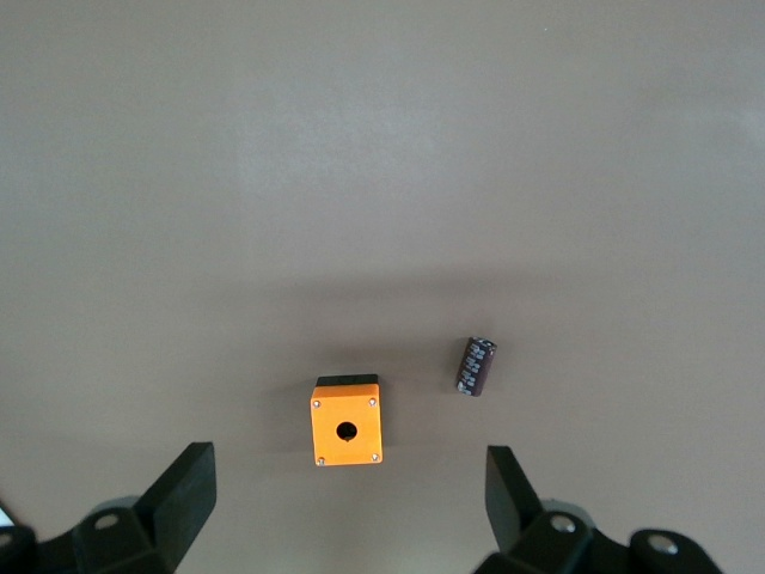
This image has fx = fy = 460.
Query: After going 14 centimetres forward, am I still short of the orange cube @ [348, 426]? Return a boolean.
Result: true
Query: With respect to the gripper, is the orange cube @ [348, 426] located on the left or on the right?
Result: Left, as far as I can tell.
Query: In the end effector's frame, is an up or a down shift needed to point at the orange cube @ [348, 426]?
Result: Move the gripper down.
